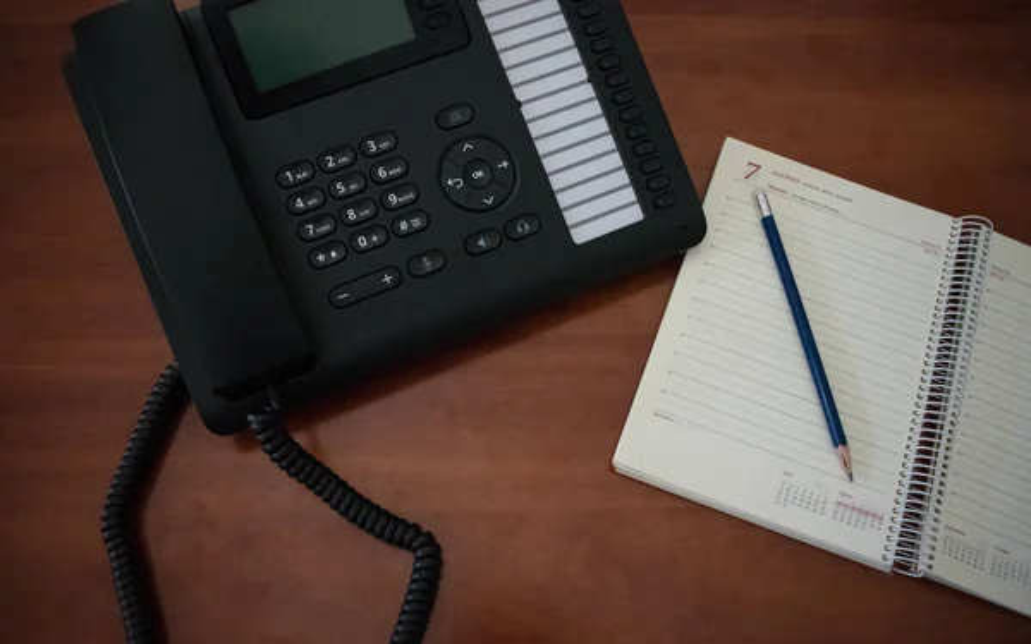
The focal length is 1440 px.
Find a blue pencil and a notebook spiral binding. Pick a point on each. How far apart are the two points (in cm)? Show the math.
Blue pencil: pixel (805, 332), depth ≈ 79.4 cm
Notebook spiral binding: pixel (939, 399), depth ≈ 80.0 cm
Offset across the image ≈ 8.5 cm
Depth offset = 80.0 - 79.4 = 0.6 cm
Straight-line distance = sqrt(offset across the image^2 + depth offset^2) = sqrt(8.5^2 + 0.6^2) = 8.5 cm
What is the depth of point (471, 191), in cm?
76.8
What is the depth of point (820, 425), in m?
0.786
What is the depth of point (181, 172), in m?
0.720
